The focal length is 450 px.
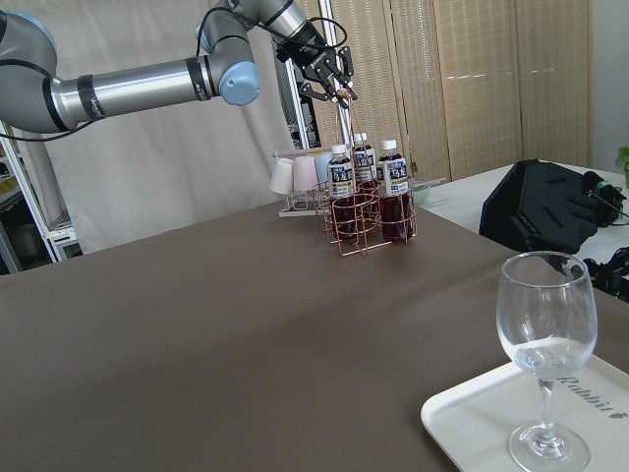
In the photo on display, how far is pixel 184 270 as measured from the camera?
42.73 inches

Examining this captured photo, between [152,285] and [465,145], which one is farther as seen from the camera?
[465,145]

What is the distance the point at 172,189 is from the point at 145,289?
106.5 centimetres

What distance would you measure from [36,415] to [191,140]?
4.861ft

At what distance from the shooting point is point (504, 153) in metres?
2.351

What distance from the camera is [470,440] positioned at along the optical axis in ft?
1.538

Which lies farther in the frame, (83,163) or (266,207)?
(83,163)

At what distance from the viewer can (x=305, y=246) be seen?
1075 millimetres

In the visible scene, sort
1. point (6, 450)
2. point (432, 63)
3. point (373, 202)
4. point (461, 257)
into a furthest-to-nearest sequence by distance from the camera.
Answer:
point (432, 63)
point (373, 202)
point (461, 257)
point (6, 450)

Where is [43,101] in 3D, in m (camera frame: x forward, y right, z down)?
(0.661, -0.397, -0.194)

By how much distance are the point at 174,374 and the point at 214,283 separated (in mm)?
307

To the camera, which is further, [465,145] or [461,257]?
[465,145]

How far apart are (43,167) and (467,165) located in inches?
79.31

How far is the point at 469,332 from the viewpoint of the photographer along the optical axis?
64.0 cm

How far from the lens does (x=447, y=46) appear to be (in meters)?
2.137

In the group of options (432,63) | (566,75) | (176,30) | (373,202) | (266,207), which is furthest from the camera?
(566,75)

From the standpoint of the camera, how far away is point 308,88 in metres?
0.926

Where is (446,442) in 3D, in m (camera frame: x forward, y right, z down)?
(0.471, 0.136, 0.216)

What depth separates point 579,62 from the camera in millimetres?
2265

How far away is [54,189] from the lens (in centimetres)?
207.8

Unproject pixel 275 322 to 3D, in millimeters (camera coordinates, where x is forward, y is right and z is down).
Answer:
(776, -68, 149)

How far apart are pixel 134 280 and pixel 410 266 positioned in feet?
2.172

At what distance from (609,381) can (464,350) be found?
165 millimetres
